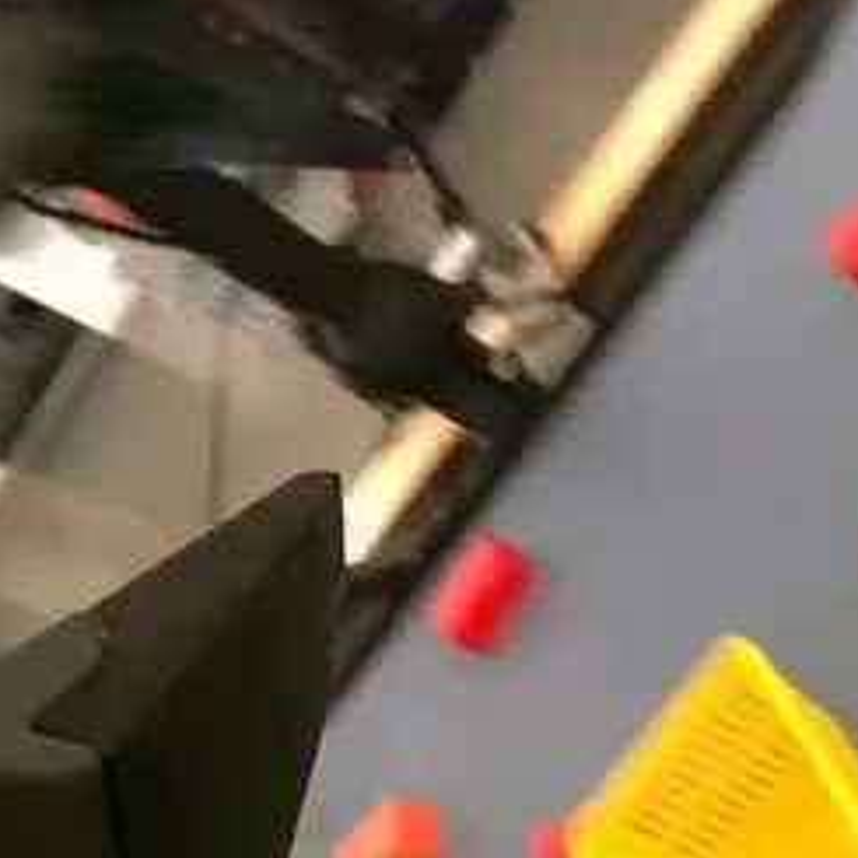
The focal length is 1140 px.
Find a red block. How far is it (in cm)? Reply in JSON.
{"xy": [481, 593], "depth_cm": 65.2}
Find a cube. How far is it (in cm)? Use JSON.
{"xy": [390, 852], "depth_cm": 60.2}
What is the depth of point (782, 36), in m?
0.691
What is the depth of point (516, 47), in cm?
376.4
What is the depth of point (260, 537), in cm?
8.7
